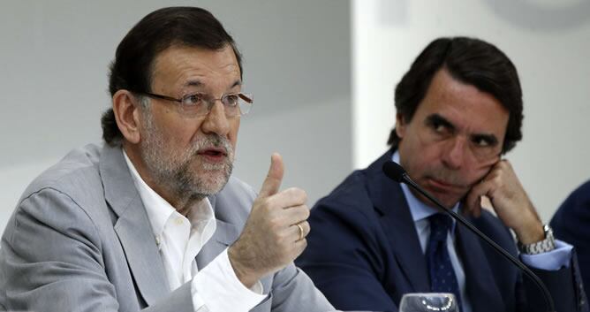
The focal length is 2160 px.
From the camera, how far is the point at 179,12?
445 cm

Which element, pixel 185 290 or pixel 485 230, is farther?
pixel 485 230

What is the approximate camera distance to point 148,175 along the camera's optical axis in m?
4.49

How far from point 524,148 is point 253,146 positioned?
1551 millimetres

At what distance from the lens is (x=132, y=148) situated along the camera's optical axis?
456 cm

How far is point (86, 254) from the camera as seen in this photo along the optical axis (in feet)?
13.1

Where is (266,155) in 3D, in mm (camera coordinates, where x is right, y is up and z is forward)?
(-108, 3, 8125)

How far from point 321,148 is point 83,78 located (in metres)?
1.18

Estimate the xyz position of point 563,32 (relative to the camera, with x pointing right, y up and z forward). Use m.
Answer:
(1.13, 0.52, 9.12)

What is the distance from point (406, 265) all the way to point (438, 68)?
693mm

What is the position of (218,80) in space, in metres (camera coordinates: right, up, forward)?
(-0.16, 0.15, 4.40)

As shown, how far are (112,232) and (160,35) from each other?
45cm

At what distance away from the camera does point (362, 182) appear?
5781 millimetres

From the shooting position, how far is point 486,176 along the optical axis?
19.6 feet

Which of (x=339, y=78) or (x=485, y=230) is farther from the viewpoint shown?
(x=339, y=78)

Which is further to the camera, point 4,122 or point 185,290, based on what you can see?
point 4,122

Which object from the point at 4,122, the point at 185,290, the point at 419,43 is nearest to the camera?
the point at 185,290

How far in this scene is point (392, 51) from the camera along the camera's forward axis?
858 cm

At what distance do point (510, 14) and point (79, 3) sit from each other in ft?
7.24

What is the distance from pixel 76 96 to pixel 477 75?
213 cm

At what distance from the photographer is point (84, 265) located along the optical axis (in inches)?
156

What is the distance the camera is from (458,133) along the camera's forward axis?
573cm

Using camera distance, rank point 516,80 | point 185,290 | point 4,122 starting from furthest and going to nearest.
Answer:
1. point 4,122
2. point 516,80
3. point 185,290
